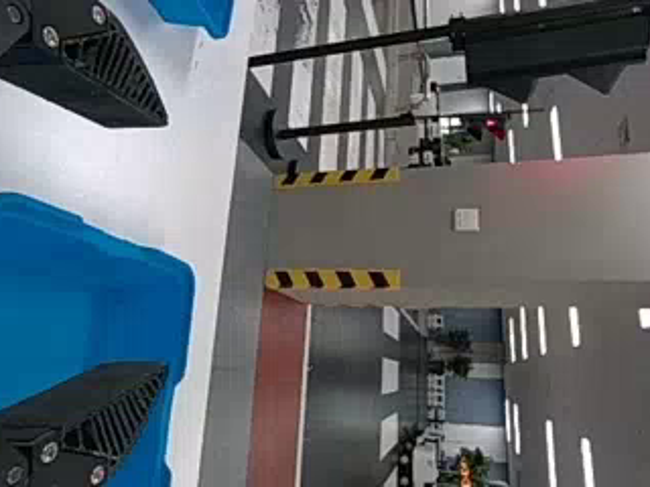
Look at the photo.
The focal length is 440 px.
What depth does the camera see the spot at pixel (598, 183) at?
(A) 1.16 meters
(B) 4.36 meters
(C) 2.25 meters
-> C
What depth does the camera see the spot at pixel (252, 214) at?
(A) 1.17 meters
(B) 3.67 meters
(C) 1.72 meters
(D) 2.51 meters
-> D
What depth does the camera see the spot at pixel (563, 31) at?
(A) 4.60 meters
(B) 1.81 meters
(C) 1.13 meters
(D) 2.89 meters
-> B
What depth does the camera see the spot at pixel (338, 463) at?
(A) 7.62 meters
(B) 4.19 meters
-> B
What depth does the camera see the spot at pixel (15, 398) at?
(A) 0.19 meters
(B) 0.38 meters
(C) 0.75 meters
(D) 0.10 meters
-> B
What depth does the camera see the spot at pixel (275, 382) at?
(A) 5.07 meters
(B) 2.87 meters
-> B
